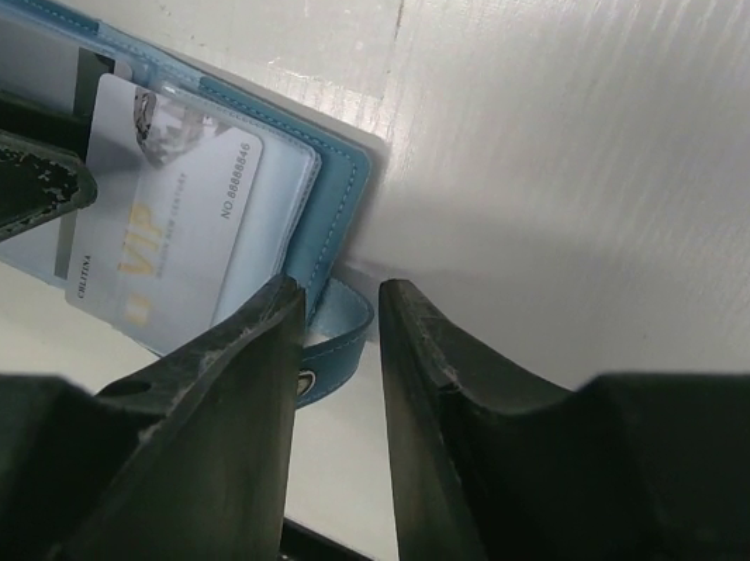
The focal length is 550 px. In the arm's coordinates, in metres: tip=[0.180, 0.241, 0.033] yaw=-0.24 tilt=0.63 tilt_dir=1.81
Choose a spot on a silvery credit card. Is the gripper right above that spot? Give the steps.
Silvery credit card: at (173, 168)
Where the gripper would land: (371, 260)
Gap right in the picture ≈ -0.059 m
Gap up in the picture ≈ 0.029 m
Picture right, in the arm's axes = (cos(yaw), sin(yaw)) = (cos(-0.24), sin(-0.24)) = (0.971, -0.238)
Picture up, in the arm's axes = (-sin(yaw), cos(yaw)) = (0.238, 0.971)
Move = gap right · picture right + gap up · picture up = -0.059 · (0.971, -0.238) + 0.029 · (0.238, 0.971) = (-0.050, 0.042) m
Target = tip + move = (0.180, 0.241) + (-0.050, 0.042) = (0.130, 0.283) m
Length of the move = √((-0.050)² + 0.042²) = 0.065 m
Lined up (within 0.02 m)? 0.065 ≥ 0.02, so no
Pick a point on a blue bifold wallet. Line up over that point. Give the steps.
Blue bifold wallet: at (17, 41)
Where the gripper would land: (371, 260)
Gap right in the picture ≈ -0.120 m
Gap up in the picture ≈ 0.066 m
Picture right, in the arm's axes = (cos(yaw), sin(yaw)) = (cos(-0.24), sin(-0.24)) = (0.971, -0.238)
Picture up, in the arm's axes = (-sin(yaw), cos(yaw)) = (0.238, 0.971)
Move = gap right · picture right + gap up · picture up = -0.120 · (0.971, -0.238) + 0.066 · (0.238, 0.971) = (-0.101, 0.093) m
Target = tip + move = (0.180, 0.241) + (-0.101, 0.093) = (0.079, 0.334) m
Length of the move = √((-0.101)² + 0.093²) = 0.137 m
Lined up to begin with (within 0.02 m)? 0.137 ≥ 0.02, so no
